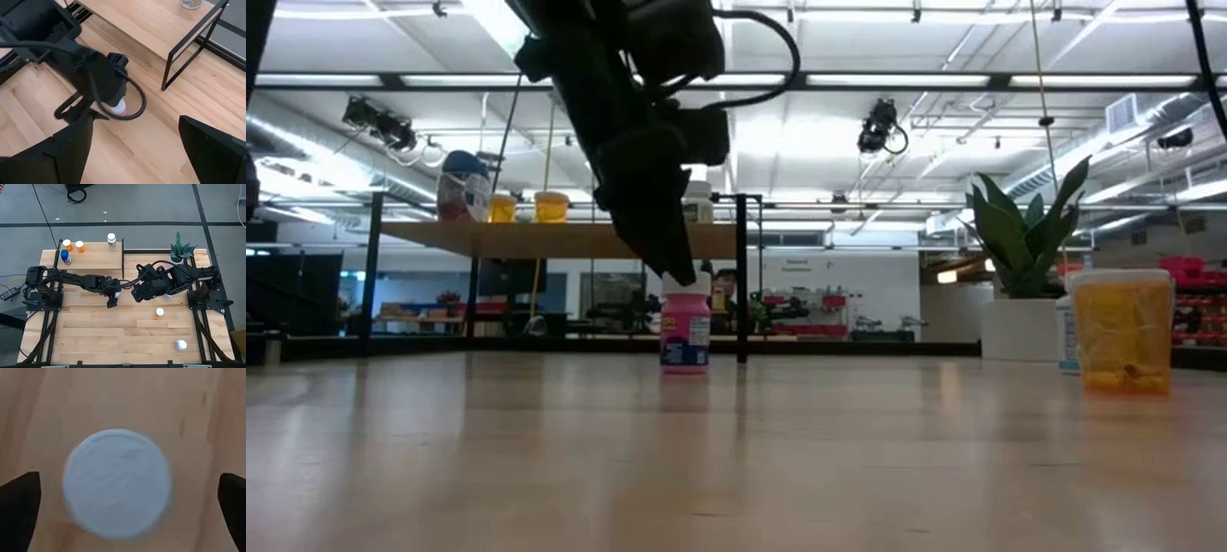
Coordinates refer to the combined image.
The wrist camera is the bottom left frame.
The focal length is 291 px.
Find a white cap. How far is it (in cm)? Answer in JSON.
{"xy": [116, 482], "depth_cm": 9.9}
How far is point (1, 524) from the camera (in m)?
0.073
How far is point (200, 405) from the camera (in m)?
0.180
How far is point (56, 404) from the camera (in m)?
0.182
